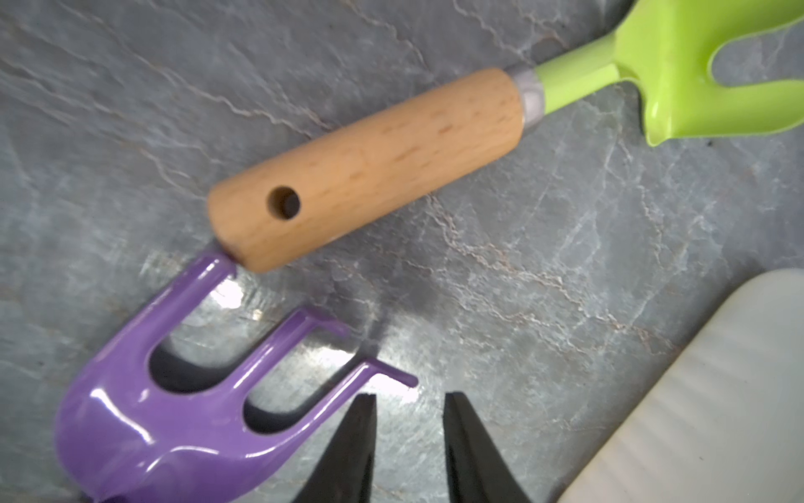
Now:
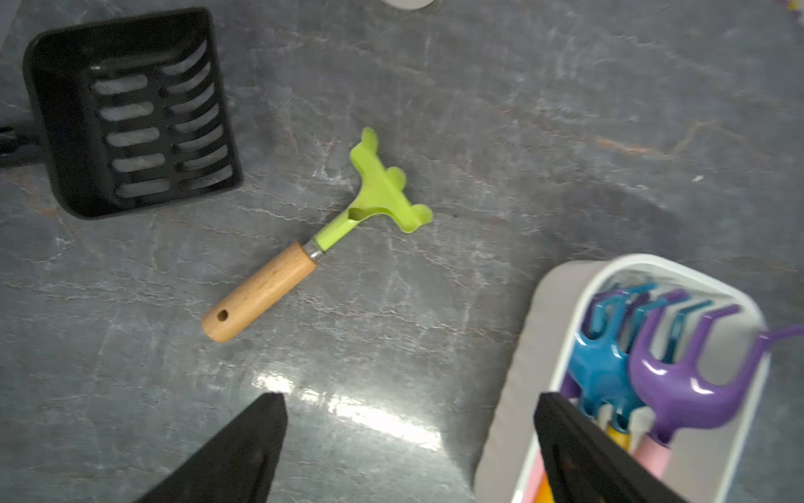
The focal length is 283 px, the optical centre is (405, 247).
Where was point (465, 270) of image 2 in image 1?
[674, 241]
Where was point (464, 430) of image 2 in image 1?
[564, 452]
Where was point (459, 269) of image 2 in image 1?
[668, 237]
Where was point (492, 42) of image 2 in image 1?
out of view
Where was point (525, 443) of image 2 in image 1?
out of view
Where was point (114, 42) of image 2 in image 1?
out of view
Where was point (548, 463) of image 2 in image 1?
on the gripper
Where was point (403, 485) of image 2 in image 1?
out of view
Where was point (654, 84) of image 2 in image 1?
out of view
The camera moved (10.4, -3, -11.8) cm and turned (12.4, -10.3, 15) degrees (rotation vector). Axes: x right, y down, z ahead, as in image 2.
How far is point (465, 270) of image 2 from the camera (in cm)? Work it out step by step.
Match in image 1: (674, 241)
Lens distortion: small
With the camera's turn undone = (674, 241) rotated by (-12.4, 10.3, -15) degrees = (783, 215)
Disparity in x = 783 - 465 = 318 px
Pixels from centre = 783 - 405 = 378 px
Depth = (focal length × move right - pixels from centre × move ahead) / disparity = (283 × 10.4 - 378 × (-11.8)) / 318 = (2943.2 - (-4460.4)) / 318 = 7403.6 / 318 = 23.3 cm
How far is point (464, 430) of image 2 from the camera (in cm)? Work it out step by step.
Match in image 1: (564, 452)
Lens distortion: small, but non-square pixels can throw off triangulation
Estimated depth ≈ 24.0 cm
